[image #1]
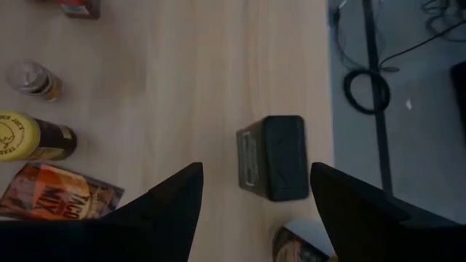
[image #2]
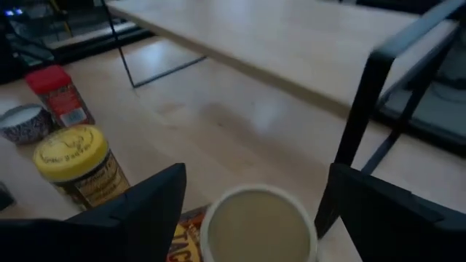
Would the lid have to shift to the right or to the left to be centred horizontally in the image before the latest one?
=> Right
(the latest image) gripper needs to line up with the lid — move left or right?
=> Left
